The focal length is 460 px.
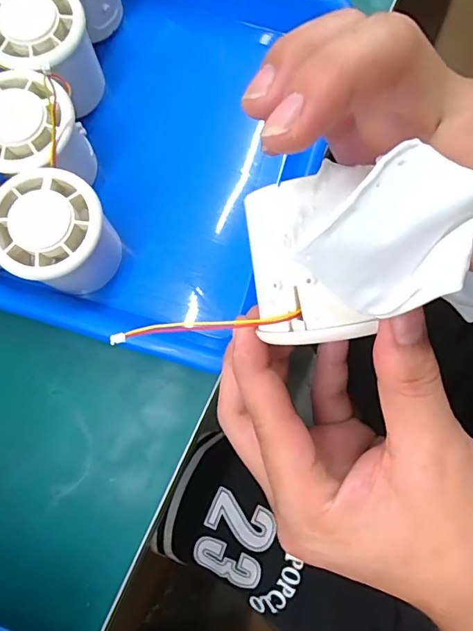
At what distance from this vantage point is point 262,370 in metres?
0.17

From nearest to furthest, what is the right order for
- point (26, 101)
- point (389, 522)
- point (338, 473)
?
point (389, 522) → point (338, 473) → point (26, 101)

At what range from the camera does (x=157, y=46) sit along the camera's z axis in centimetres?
31.0

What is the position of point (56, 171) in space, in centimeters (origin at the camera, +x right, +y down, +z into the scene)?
(-9.1, -7.3, 23.5)

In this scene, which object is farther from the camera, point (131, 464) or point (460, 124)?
point (131, 464)

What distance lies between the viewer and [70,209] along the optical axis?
232 millimetres

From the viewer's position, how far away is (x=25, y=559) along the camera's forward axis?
10.07 inches

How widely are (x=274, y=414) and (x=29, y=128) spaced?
0.19 m

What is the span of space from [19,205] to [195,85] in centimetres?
15.3

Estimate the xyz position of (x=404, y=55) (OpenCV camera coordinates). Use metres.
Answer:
(0.047, -0.072, 0.126)

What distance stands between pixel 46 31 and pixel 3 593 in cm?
30.0

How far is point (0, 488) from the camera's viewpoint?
26.5 cm

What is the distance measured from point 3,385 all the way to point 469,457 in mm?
247

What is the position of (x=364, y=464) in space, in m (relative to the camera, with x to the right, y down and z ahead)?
(0.047, 0.054, 0.169)

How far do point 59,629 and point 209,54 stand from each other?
0.35 metres

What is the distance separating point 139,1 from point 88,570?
0.35 metres

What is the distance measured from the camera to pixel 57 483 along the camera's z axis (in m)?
0.27

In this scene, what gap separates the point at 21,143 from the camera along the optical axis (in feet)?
0.78

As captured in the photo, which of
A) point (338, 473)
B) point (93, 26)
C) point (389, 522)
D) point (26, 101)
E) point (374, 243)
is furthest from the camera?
point (93, 26)

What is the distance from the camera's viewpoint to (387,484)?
0.16 meters

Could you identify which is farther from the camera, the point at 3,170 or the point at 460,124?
the point at 3,170

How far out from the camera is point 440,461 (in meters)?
0.15

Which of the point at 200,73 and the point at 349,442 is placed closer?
the point at 349,442
